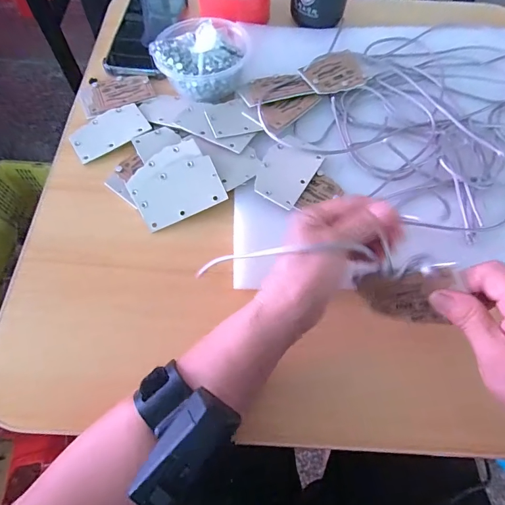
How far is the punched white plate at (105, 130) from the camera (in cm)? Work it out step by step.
Opposite edges: (73, 150), (142, 113)
Physical size ≈ 8.8 cm
Size in the image = √((142 - 73)² + (150 - 113)²) = 78 px
Focal length ≈ 370 px
Depth = focal length × physical size / size in the image = 370 × 8.8 / 78 = 41.7 cm
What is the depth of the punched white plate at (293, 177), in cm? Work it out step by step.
Opposite edges: (301, 150), (272, 202)
Physical size ≈ 6.2 cm
Size in the image = √((301 - 272)² + (202 - 150)²) = 60 px
Depth = focal length × physical size / size in the image = 370 × 6.2 / 60 = 38.2 cm
